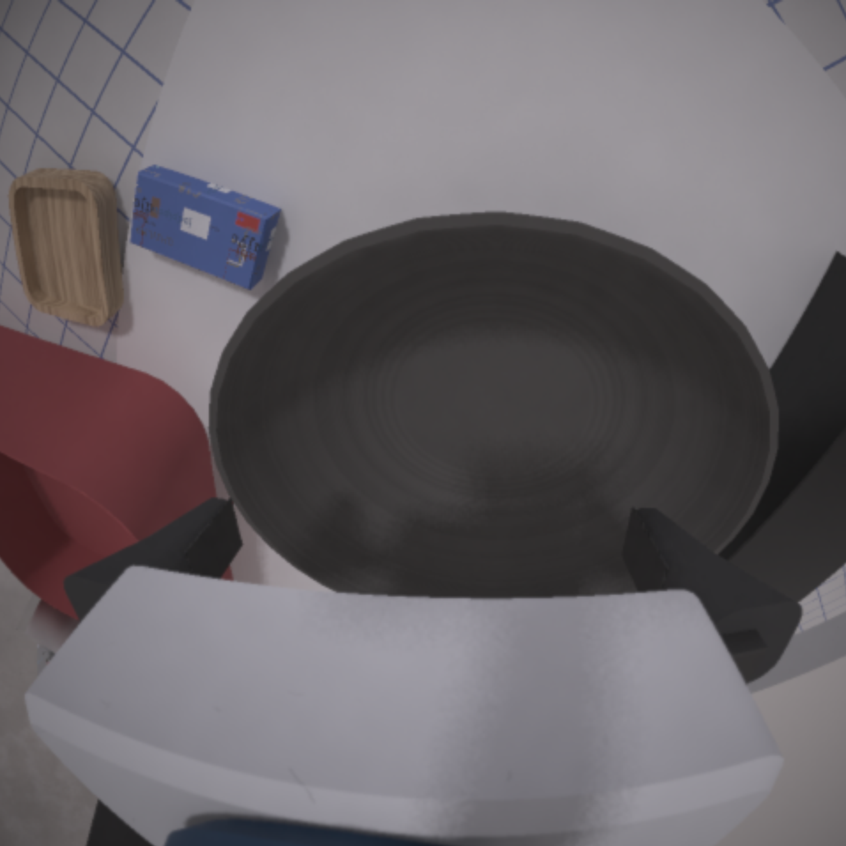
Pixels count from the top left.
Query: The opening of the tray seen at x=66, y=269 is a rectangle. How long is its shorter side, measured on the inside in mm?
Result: 55 mm
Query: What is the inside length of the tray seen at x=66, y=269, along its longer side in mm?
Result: 61 mm
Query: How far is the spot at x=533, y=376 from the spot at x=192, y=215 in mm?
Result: 142 mm
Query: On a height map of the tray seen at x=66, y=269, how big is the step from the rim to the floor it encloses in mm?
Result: 8 mm
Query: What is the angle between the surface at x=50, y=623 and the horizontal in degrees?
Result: 90°
